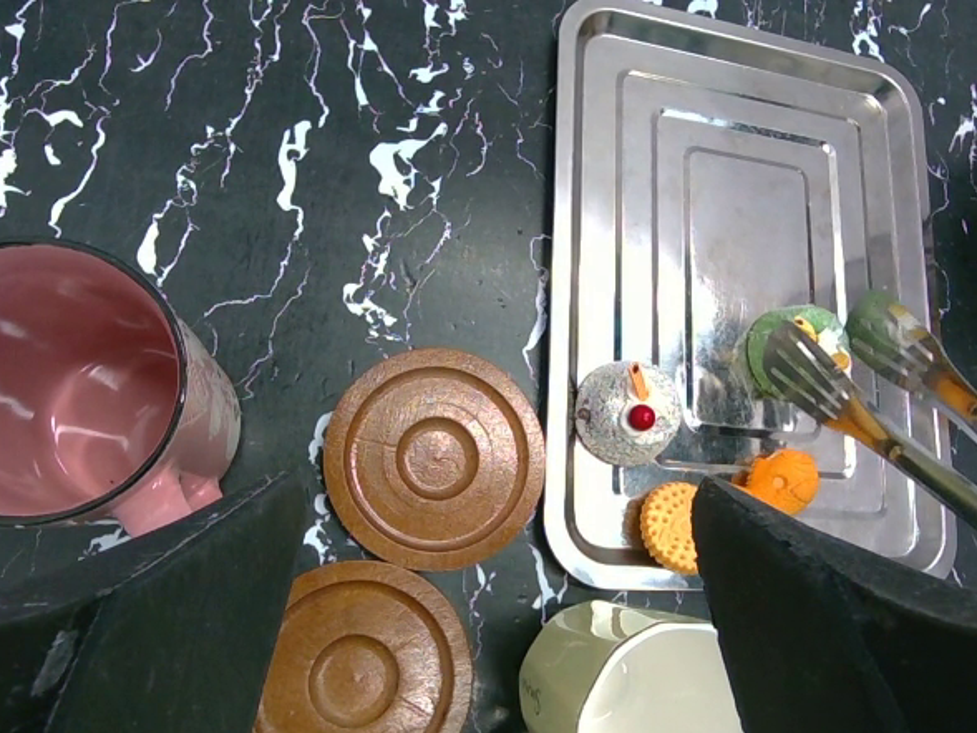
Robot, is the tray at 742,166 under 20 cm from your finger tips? no
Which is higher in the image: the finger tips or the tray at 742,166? the tray at 742,166
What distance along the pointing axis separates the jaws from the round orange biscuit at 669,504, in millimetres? 96 mm
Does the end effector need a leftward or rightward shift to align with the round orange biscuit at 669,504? right
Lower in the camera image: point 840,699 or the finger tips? point 840,699
